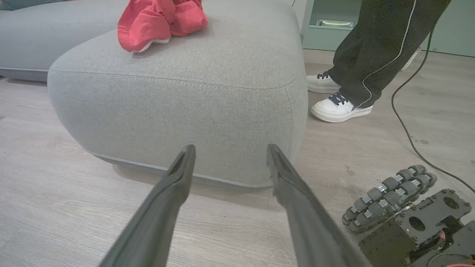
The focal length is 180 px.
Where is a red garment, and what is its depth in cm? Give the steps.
Position in the image: (156, 22)
Opposite edges: (117, 26), (206, 26)
Size in the image = 206 - 117 = 89 px
Actual size ≈ 16.1 cm
Distance = focal length × actual size / size in the image = 180 × 16.1 / 89 = 32.6 cm
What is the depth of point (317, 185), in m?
0.537
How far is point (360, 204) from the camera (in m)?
0.343
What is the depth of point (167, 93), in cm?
30.7
